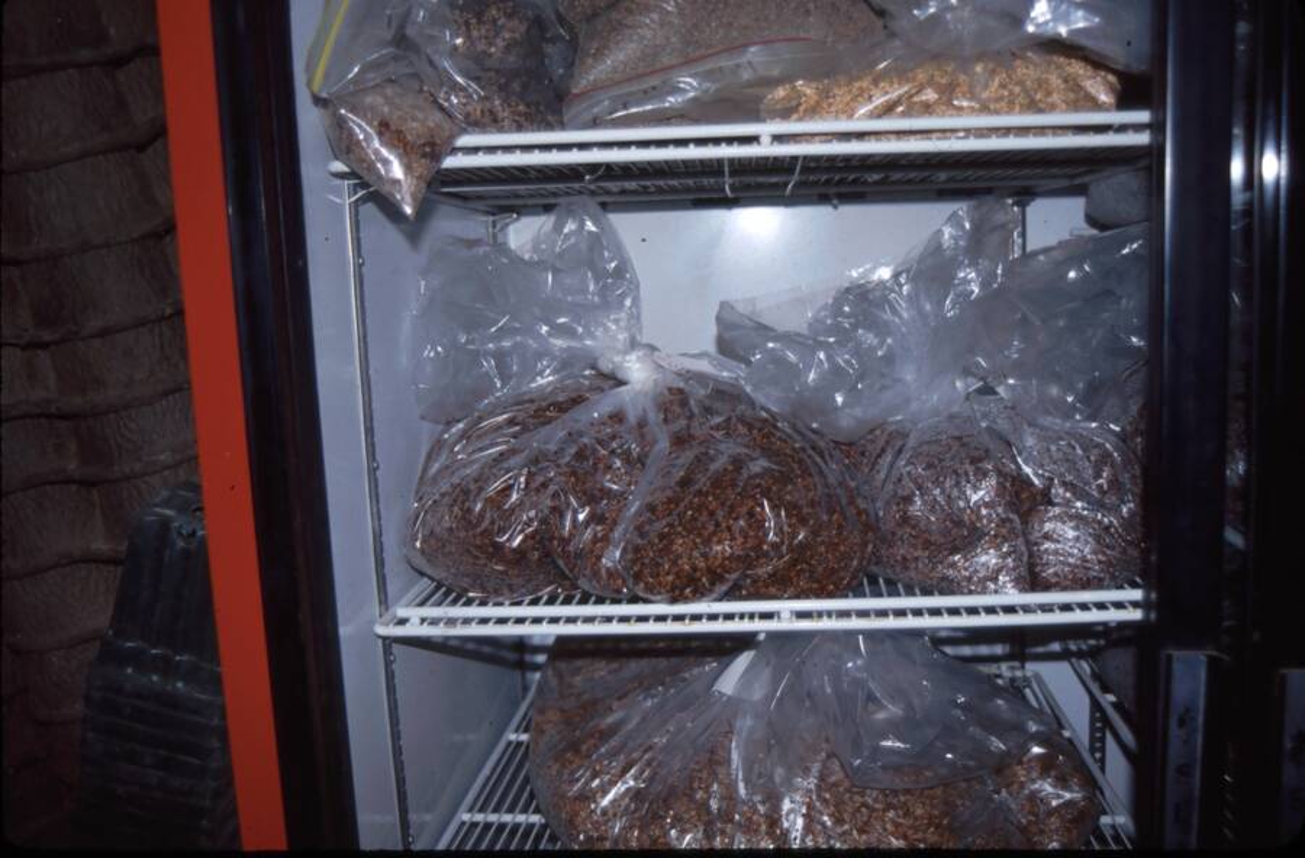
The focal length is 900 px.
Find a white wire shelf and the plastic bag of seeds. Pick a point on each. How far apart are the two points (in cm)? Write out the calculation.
White wire shelf: pixel (798, 157), depth ≈ 65.8 cm
Plastic bag of seeds: pixel (795, 751), depth ≈ 66.9 cm
Gap in the image plane ≈ 44.0 cm
Depth gap = 66.9 - 65.8 = 1.1 cm
Straight-line distance = √(gap in the image plane² + depth gap²) = √(44.0² + 1.1²) = 44.0 cm
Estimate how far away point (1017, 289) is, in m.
0.722
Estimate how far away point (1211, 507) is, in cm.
51.8
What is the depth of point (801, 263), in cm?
88.1
